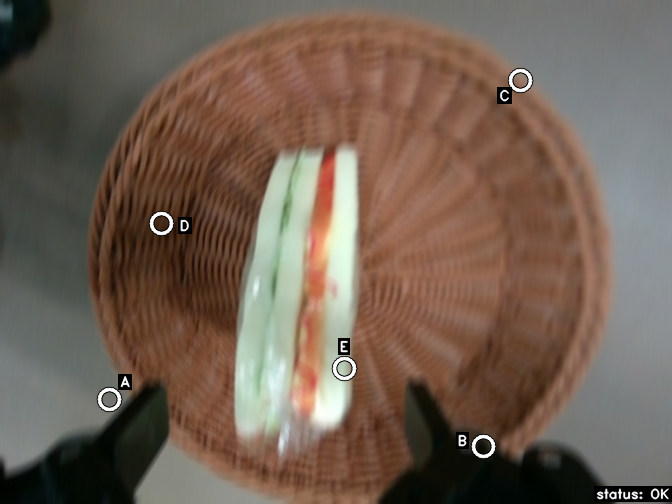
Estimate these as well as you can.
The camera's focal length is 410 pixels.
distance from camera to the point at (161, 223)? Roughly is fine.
About 25 centimeters
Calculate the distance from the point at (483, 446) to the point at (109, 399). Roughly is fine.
About 32 centimeters
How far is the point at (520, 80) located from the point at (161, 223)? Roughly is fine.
About 22 centimeters
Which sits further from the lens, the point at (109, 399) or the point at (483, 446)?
The point at (109, 399)
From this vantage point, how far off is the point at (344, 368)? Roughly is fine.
About 18 centimeters
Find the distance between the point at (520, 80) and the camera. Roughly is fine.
About 19 centimeters
